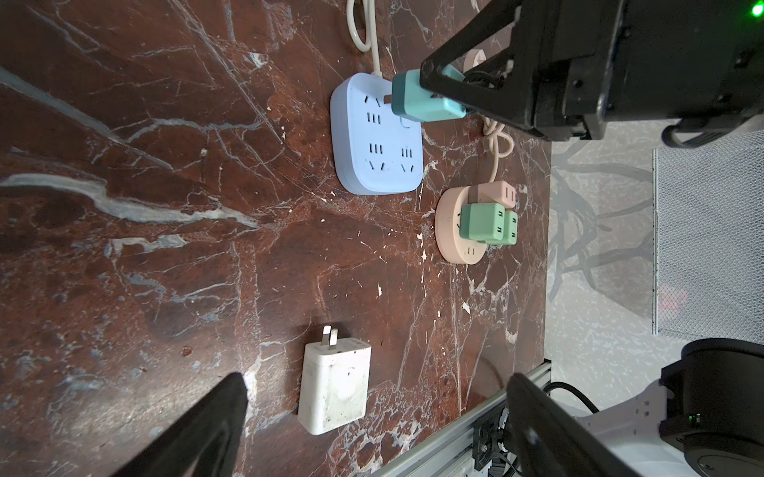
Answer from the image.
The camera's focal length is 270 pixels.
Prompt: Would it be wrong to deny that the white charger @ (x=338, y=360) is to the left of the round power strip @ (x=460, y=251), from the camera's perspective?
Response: yes

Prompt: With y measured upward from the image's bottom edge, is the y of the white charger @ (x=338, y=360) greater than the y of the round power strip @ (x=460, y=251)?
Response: no

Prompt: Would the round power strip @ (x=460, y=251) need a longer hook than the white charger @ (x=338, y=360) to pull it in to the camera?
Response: yes

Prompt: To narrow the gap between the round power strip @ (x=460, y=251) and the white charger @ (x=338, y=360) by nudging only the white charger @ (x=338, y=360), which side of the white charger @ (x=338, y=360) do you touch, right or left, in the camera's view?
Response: left

